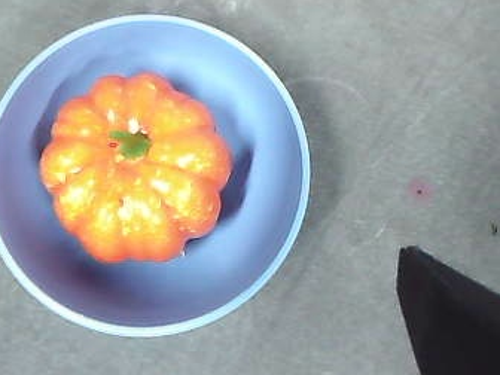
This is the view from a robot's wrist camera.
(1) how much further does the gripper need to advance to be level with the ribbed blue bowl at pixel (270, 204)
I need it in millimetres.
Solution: 158 millimetres or so.
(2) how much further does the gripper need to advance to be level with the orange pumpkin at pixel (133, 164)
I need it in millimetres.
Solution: 143 millimetres or so.
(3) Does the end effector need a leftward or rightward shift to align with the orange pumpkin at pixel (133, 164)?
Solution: It's left for the orange pumpkin at pixel (133, 164).
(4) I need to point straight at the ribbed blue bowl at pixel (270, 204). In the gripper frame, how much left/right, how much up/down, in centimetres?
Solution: It's 4.5 centimetres to the right and 7.4 centimetres down.
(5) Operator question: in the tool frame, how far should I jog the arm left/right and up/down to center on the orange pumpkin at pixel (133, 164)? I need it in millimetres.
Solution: Aligning the claw with the orange pumpkin at pixel (133, 164) in the gripper's own frame takes 14 millimetres to the left and 47 millimetres down.
